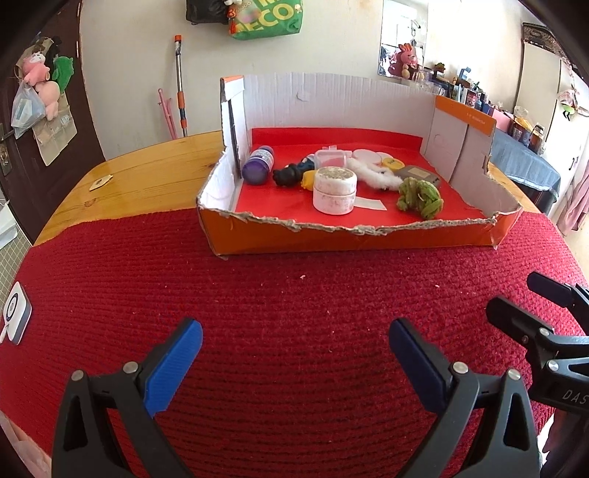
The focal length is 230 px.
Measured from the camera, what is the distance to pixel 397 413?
3.44 inches

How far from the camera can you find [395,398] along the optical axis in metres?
0.093

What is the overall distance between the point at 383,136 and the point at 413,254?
210 mm

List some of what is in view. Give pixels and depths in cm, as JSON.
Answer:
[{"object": "knitted red mat", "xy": [276, 313], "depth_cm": 13.0}]

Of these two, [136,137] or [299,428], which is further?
[136,137]

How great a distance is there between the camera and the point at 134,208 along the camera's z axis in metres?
0.211

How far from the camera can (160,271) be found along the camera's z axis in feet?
0.488

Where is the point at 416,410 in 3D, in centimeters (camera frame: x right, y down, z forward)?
(6.6, 8.4, 8.7)

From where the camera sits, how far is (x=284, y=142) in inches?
11.00

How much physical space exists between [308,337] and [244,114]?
27.2 cm

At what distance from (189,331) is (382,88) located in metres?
0.336

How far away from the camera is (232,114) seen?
18.2cm

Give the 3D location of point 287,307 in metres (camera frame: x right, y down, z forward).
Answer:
(-0.004, 0.032, 0.132)

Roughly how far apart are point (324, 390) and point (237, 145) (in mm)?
228

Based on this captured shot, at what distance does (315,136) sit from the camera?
0.899 ft

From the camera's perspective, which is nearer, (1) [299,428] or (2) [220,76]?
(1) [299,428]

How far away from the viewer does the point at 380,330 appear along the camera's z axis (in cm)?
12.1

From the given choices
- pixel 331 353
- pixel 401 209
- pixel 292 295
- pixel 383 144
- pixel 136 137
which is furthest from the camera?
pixel 136 137
